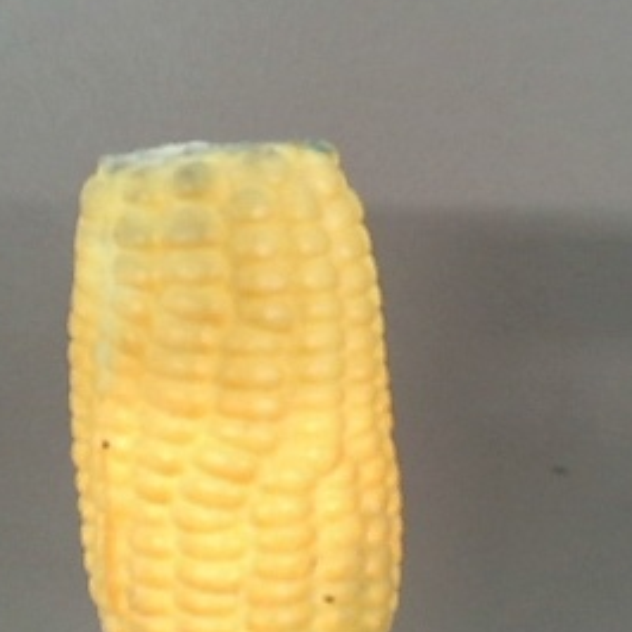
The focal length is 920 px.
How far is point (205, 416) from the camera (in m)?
0.107
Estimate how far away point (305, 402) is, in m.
0.110
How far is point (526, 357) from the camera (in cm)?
25.5
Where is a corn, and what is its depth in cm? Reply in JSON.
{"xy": [234, 454], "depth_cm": 10.8}
